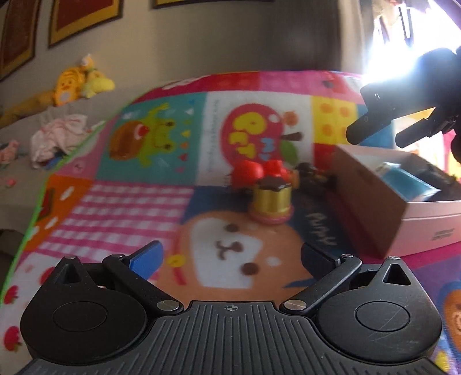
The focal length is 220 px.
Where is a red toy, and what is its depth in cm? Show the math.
Location: (259, 170)
Endpoints: (230, 175), (297, 173)
Size in the image = √((297 − 230)² + (175 − 173)²) = 67 px
Physical size ≈ 9.4 cm
Depth = focal length × physical size ÷ size in the image = 220 × 9.4 ÷ 67 = 30.9 cm
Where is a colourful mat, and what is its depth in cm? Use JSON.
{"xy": [138, 202], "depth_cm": 30.0}
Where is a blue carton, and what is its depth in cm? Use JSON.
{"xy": [406, 185], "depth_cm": 18.6}
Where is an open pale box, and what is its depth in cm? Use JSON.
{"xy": [374, 208], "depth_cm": 20.3}
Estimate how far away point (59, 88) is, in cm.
94.0
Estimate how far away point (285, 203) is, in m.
0.247
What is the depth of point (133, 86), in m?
0.926
